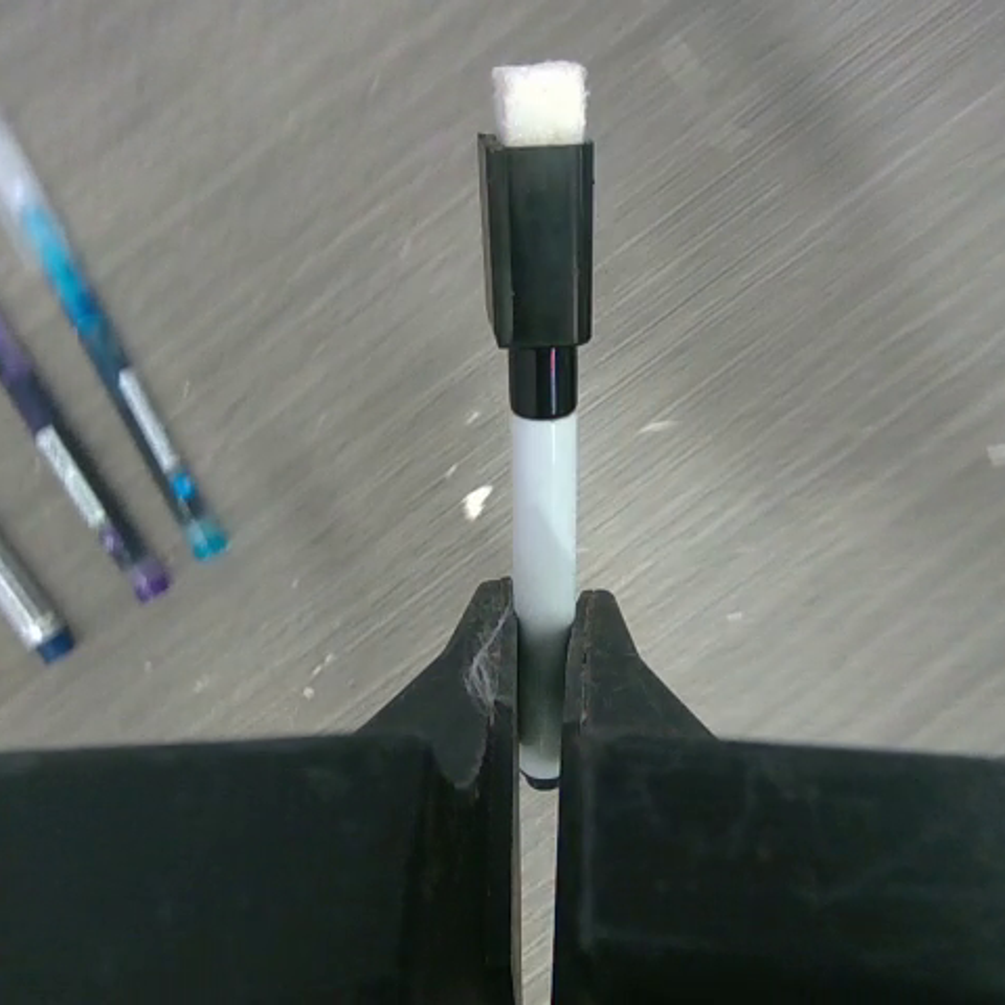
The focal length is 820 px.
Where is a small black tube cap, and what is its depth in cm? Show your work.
Position in the image: (534, 187)
Endpoints: (536, 147), (536, 348)
Size in the image = 348 - 147 = 201 px
Physical size ≈ 2.2 cm
Depth = focal length × physical size / size in the image = 820 × 2.2 / 201 = 9.0 cm
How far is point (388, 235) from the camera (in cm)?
25.2
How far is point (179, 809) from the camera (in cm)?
3.6
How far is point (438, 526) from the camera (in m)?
0.265
